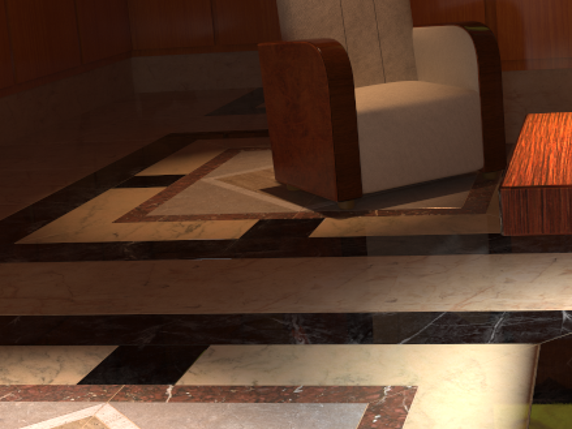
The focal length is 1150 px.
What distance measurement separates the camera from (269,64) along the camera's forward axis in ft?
14.2

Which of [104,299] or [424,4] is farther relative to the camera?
[424,4]

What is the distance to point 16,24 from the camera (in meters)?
6.22

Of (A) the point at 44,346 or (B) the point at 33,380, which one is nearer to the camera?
(B) the point at 33,380

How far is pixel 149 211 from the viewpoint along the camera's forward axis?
14.3 feet

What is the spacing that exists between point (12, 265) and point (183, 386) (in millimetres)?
1331

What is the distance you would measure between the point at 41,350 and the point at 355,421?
3.18 feet

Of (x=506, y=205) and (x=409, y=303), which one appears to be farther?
(x=409, y=303)

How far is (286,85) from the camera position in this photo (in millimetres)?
4228

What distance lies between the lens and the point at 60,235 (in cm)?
412

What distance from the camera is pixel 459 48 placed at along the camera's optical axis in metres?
4.25

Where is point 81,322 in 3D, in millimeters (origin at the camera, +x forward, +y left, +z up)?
(3162, 536, -282)

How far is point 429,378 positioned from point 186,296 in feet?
3.16

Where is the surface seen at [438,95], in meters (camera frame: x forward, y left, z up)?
(4.15, -0.55, 0.43)

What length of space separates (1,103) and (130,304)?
318 centimetres

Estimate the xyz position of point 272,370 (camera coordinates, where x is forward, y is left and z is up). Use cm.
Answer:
(268, 3, -35)

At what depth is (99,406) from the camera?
259 cm

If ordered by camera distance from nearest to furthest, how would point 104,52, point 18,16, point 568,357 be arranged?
1. point 568,357
2. point 18,16
3. point 104,52

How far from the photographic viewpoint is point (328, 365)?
268 cm

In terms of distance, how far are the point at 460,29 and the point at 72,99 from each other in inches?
130

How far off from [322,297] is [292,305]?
91 millimetres

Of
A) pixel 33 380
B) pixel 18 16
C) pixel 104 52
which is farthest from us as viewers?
pixel 104 52

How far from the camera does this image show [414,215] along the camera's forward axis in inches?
154
